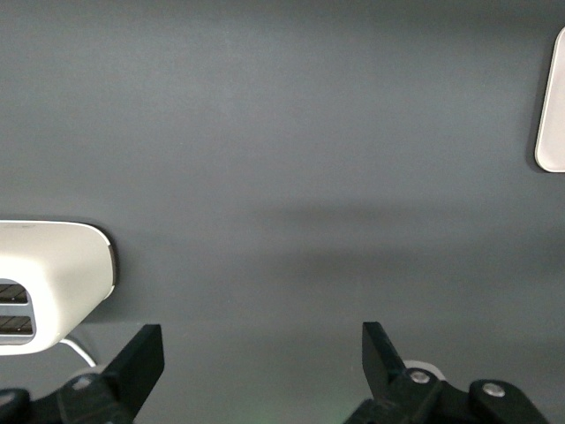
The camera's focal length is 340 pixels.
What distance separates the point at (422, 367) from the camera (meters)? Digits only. 0.115
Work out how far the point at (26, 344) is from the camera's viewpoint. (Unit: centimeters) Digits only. 41.0
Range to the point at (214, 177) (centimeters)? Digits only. 53.1
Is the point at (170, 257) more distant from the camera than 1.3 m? no
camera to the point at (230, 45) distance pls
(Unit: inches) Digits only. 19.1
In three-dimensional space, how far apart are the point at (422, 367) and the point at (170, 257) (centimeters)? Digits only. 50.4
